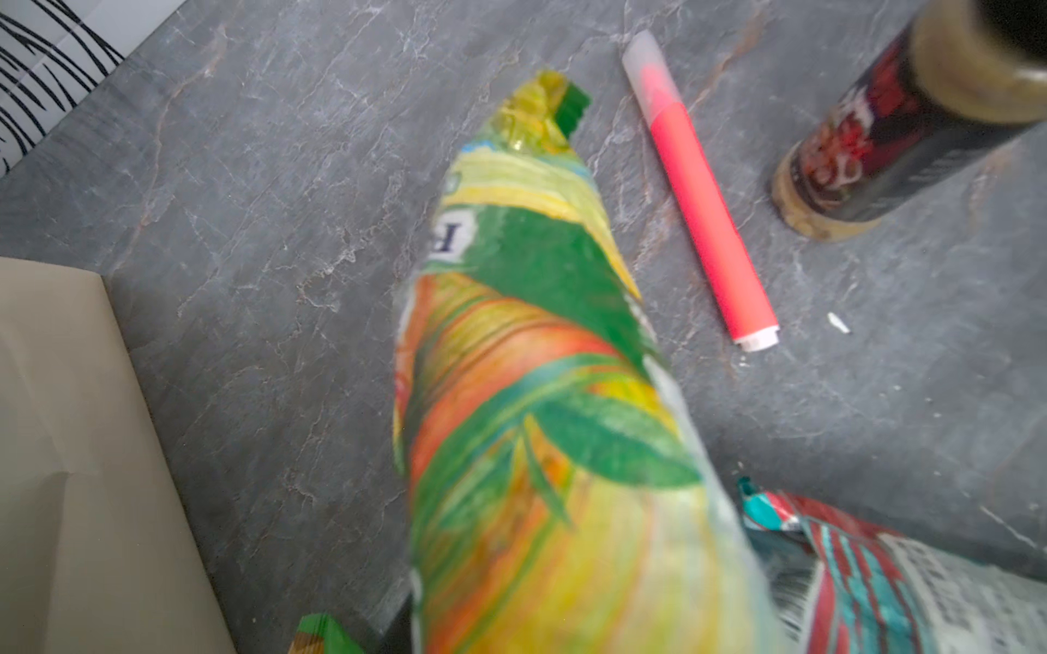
How big is the red marker along its longest side in centimetres?
=> Around 13.4 centimetres long.
At what distance from the camera does the red marker appear in centimetres?
=> Approximately 14.4 centimetres.
